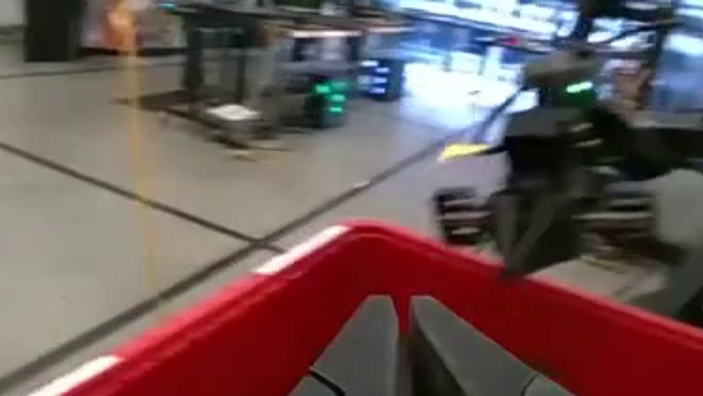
In this photo, of the spot at pixel (x=536, y=310) and the spot at pixel (x=607, y=16), the more distant one is the spot at pixel (x=607, y=16).
The Euclidean distance from the spot at pixel (x=242, y=346) to the spot at pixel (x=613, y=214) measures 12.5 inches.
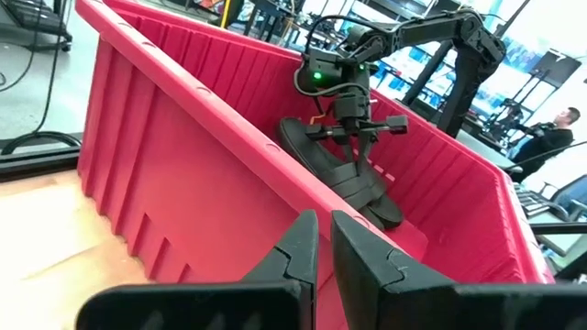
In this photo, of the spot at pixel (x=352, y=53) and the spot at pixel (x=110, y=273), the more distant one is the spot at pixel (x=352, y=53).
The Euclidean distance from the spot at pixel (x=265, y=117) to the spot at pixel (x=30, y=270) measures 16.5 inches.
